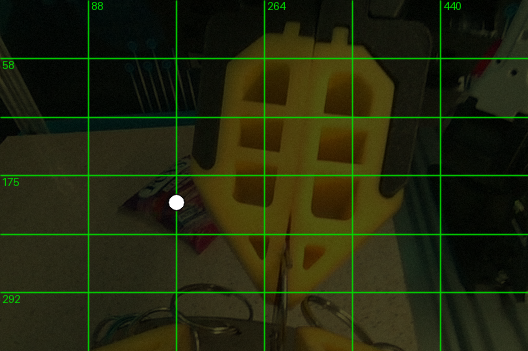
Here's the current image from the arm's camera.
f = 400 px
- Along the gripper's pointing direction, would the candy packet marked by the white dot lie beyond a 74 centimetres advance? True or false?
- False
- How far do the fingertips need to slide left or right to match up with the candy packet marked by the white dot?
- Left 8.6 centimetres
